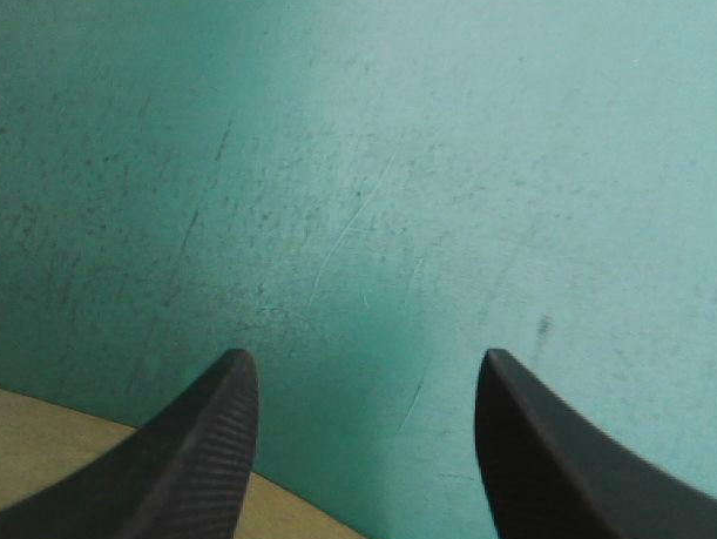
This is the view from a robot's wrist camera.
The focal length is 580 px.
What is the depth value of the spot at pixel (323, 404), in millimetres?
301 millimetres
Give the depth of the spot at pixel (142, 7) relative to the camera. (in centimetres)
31.8 centimetres
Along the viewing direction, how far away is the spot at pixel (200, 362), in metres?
0.303 metres
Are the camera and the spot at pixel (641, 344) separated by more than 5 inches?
Yep
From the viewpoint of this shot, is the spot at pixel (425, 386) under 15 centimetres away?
Nope
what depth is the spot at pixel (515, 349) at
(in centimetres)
30.2 centimetres
